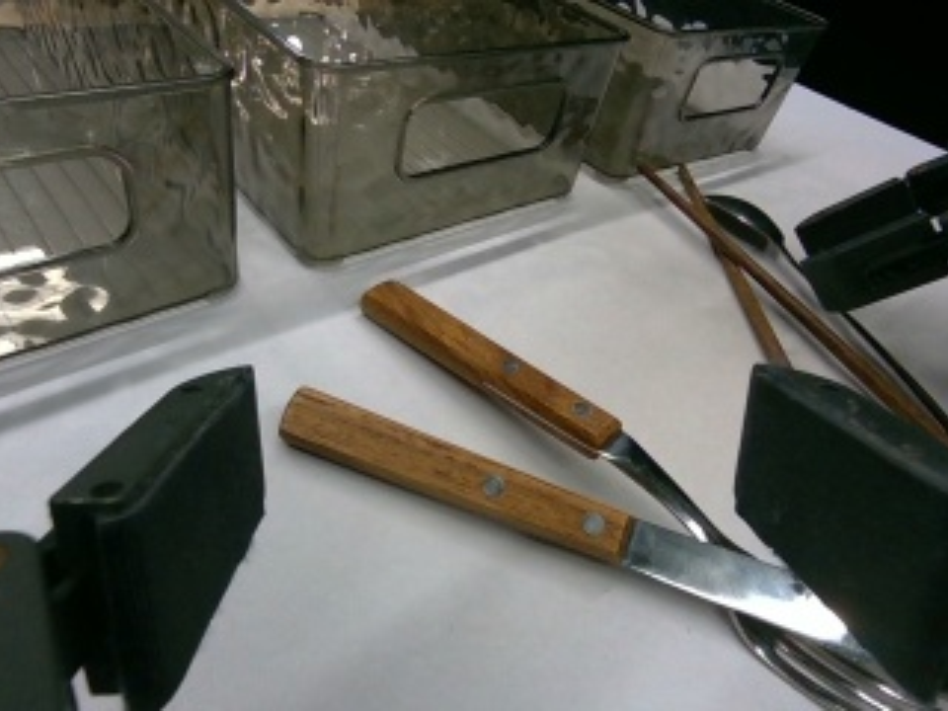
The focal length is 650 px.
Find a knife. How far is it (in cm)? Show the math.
Pixel: (330, 428)
Opposite edges: (559, 545), (578, 495)
Apparent span = √((578 - 559)² + (545 - 495)²) = 53 px
Physical span ≈ 1.4 cm
Distance = focal length · physical span / apparent span = 650 · 1.4 / 53 = 17.2 cm
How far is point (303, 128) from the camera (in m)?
0.209
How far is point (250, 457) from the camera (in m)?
0.092
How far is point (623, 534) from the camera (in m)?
0.166
